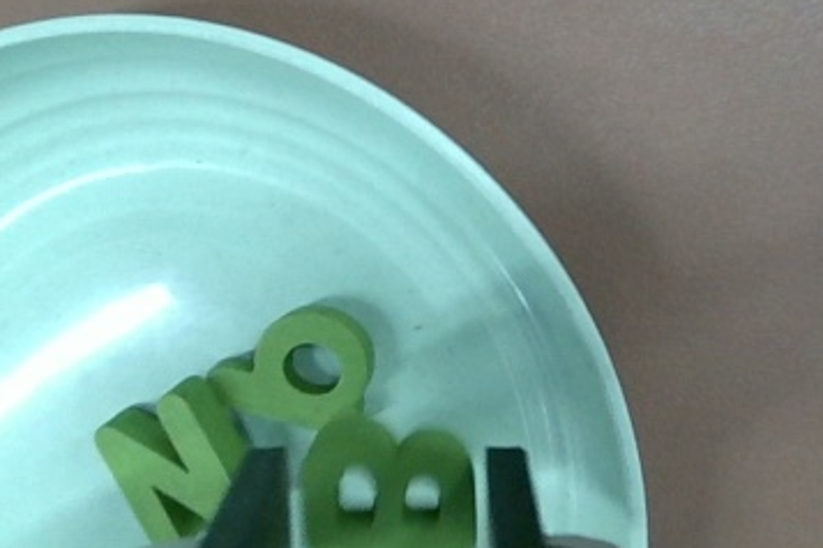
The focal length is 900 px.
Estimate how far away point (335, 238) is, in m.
0.18
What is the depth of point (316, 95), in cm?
17.1
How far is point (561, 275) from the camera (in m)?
0.16
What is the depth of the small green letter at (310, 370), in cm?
18.7
